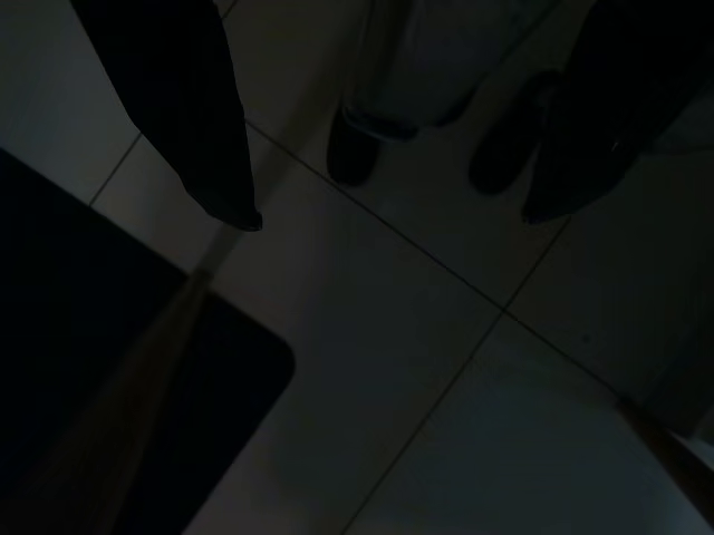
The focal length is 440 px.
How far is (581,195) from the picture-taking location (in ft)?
0.295

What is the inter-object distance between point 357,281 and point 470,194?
20.5 cm

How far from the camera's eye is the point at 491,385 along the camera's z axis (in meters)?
0.662

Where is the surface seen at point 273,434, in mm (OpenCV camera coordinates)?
(-127, 243, 669)

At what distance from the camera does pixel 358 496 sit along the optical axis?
26.81 inches

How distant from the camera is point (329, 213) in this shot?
62.9 centimetres

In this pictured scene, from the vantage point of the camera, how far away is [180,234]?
628 millimetres

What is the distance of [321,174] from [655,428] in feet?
1.866

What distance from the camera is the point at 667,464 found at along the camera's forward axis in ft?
1.739

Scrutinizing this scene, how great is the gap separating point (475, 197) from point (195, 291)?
408 mm

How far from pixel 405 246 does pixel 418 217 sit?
0.150 feet

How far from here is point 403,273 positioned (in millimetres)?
644

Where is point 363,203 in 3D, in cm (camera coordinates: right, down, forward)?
(0.8, -10.2, 63.1)

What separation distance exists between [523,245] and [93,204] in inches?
24.44

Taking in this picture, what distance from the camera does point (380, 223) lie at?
633 millimetres

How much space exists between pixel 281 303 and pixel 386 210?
0.666ft

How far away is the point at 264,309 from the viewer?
2.111ft

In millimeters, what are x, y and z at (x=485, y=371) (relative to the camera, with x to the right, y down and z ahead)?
(192, 145, 660)
